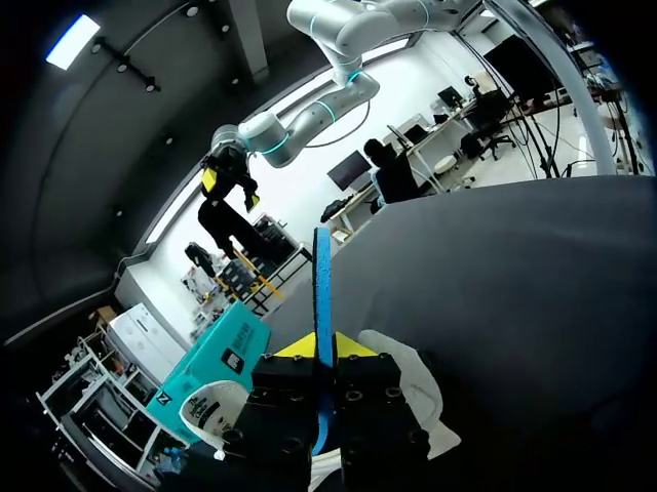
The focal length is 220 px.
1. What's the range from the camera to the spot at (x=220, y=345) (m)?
The spot at (x=220, y=345) lies at roughly 0.426 m from the camera.
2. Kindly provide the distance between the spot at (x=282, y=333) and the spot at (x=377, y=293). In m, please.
The segment joining the spot at (x=282, y=333) and the spot at (x=377, y=293) has a length of 0.331 m.
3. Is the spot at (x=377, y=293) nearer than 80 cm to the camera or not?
Yes
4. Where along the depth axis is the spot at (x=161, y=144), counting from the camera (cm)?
The z-distance from the camera to the spot at (x=161, y=144) is 218.4 cm.
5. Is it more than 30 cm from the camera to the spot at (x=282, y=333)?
Yes
